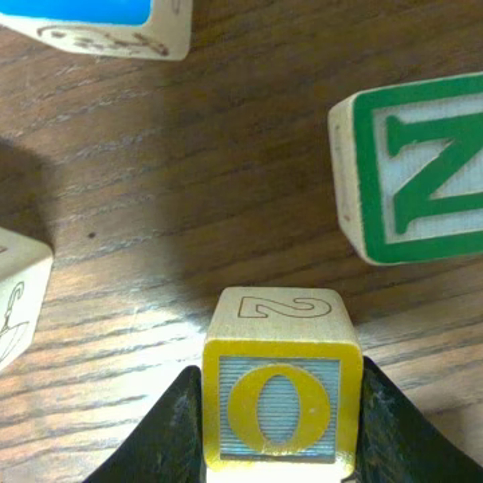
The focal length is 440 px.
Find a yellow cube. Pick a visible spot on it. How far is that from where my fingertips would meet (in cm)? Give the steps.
Where the fingertips would meet: at (265, 399), depth: about 9.5 cm
Yellow cube: at (281, 354), depth: about 8.3 cm
Forward = object depth - fingertip depth = 8.3 - 9.5 = -1.2 cm
Right of the fingertips: about 0.3 cm
Down from the fingertips: about -1.3 cm
Distance = sqrt(forward^2 + right^2 + down^2) = sqrt((-1.2)^2 + 0.3^2 + (-1.3)^2) = 1.8 cm
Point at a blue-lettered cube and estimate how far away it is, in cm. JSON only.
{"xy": [138, 28], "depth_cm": 7.1}
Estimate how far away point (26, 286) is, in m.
0.10
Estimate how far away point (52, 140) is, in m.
0.10
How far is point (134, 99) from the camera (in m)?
0.10
